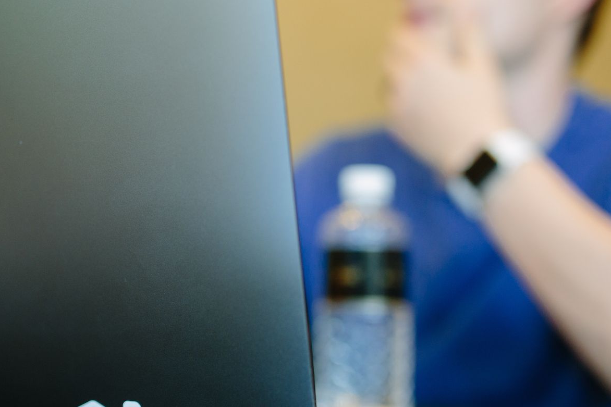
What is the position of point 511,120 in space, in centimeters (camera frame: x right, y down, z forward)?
(27, -11, 105)

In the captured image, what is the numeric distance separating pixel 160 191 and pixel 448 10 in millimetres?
1003

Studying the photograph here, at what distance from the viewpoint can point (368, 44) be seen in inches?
87.2

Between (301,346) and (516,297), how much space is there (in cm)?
92

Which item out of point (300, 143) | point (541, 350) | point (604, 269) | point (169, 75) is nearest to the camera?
point (169, 75)

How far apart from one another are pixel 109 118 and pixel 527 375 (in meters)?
0.98

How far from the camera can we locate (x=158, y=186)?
0.41 m

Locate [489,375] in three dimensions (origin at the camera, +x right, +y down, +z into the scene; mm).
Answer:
(287, 269, 1244)

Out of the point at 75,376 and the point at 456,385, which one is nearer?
the point at 75,376

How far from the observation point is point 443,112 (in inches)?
41.4

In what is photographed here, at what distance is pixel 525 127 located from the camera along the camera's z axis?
141cm

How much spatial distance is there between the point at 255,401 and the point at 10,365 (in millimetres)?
177

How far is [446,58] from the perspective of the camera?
114cm

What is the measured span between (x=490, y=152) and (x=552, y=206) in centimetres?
10

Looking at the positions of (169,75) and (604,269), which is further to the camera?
(604,269)

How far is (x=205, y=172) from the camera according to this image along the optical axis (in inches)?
15.5

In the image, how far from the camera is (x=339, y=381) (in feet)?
4.18

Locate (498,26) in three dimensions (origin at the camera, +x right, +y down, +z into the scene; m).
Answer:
(0.33, -0.30, 1.32)

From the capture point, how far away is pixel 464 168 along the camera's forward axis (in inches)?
39.0

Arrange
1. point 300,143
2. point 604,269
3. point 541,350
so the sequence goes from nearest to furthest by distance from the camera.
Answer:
1. point 604,269
2. point 541,350
3. point 300,143

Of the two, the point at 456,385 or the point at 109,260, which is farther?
the point at 456,385

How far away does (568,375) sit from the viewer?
1.22 m

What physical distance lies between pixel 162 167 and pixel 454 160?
667 millimetres
